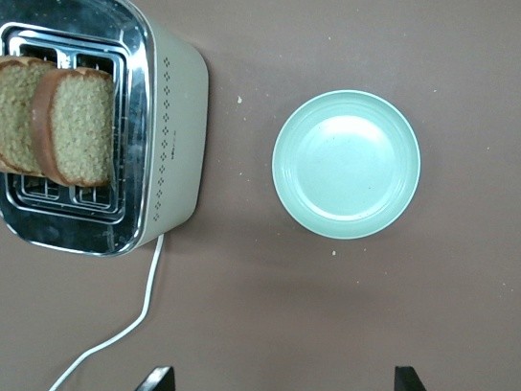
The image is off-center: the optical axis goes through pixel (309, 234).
Relative to the gripper's fingertips, what are the x, y and z of the bread slice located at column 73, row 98? Camera axes x forward, y left, z up; units centimetres. -> [15.3, 19.4, 17.9]
